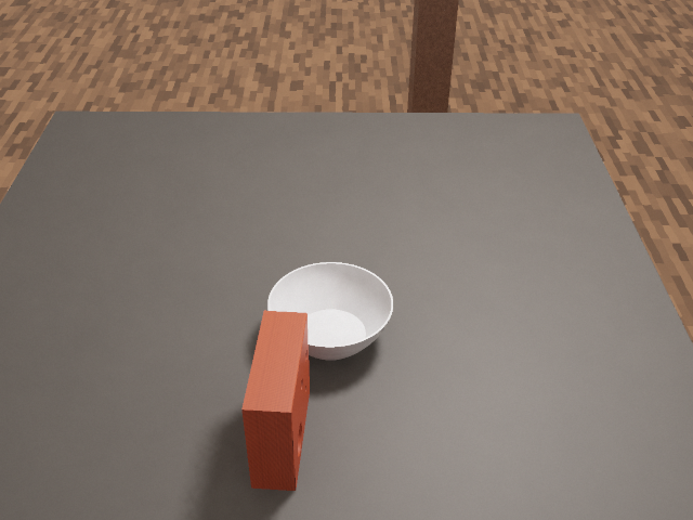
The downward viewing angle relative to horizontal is 39 degrees.
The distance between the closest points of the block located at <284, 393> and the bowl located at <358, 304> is 0.5 inches.
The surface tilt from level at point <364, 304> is 54 degrees.
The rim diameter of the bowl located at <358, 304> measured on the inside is 3.9 inches.
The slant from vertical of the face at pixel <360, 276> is 20 degrees.
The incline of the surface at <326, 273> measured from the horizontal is 68 degrees.
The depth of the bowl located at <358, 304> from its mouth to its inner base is 1.4 inches.
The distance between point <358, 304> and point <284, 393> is 7.4 inches.
